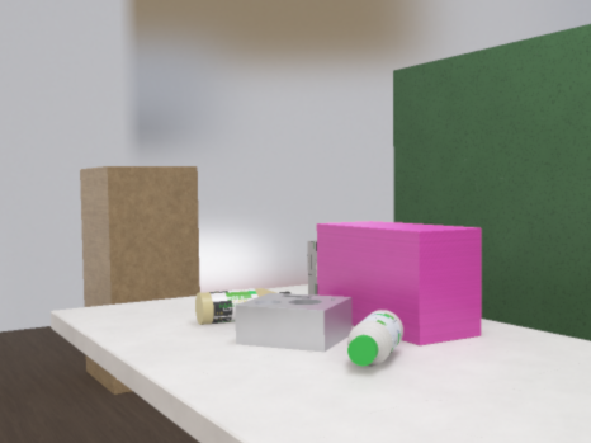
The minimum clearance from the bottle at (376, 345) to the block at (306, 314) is 3.8 centimeters.
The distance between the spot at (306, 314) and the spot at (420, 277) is 14.5 centimeters.
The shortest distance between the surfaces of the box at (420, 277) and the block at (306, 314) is 3.2 centimeters.
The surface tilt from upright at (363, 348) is 0 deg.
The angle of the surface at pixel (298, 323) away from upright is 0 deg.
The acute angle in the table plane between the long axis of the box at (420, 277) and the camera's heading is 29 deg.
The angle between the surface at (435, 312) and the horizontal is 90 deg.
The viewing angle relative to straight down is 87 deg.
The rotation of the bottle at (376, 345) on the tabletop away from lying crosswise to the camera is 71 deg.
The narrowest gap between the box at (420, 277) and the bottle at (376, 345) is 3.2 centimeters.
